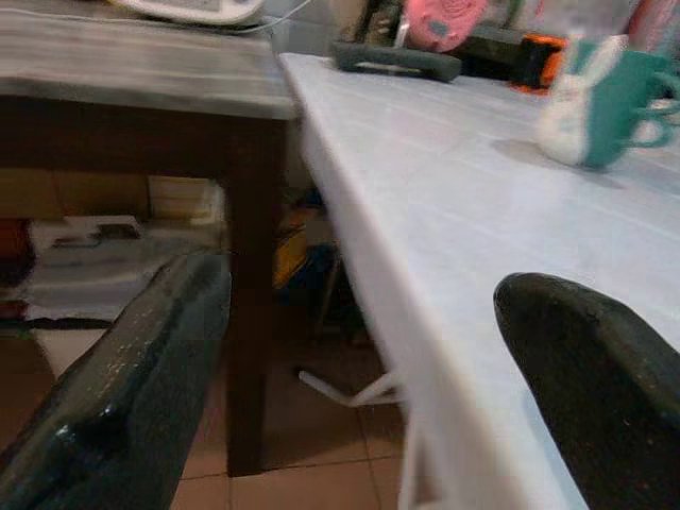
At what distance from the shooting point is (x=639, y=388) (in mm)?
62

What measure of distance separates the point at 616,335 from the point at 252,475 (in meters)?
0.89

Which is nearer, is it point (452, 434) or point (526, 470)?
point (526, 470)

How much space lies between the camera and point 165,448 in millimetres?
68

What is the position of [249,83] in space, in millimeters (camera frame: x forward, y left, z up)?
(447, 100, 177)

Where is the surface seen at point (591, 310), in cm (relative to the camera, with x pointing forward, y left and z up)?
(7.5, -4.3, -1.0)

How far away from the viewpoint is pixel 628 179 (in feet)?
1.19

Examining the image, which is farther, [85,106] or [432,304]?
[85,106]

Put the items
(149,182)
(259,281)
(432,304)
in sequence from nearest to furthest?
(432,304) < (259,281) < (149,182)

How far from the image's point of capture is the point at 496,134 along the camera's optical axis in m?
0.42

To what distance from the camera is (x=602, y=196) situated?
0.32 metres

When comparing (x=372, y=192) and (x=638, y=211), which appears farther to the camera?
(x=638, y=211)

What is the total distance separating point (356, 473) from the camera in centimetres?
85.5

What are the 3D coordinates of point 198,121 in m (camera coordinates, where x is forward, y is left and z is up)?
(0.407, 0.139, 0.125)

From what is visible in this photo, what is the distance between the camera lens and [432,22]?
2.194ft

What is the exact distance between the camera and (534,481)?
108 mm

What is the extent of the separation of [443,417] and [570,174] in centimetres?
27.6

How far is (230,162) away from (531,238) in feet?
1.03

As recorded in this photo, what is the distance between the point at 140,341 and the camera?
0.212ft

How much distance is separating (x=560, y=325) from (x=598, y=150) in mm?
327

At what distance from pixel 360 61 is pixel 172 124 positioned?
31.0cm

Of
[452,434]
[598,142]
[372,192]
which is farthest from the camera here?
[598,142]

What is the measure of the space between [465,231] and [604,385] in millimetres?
167
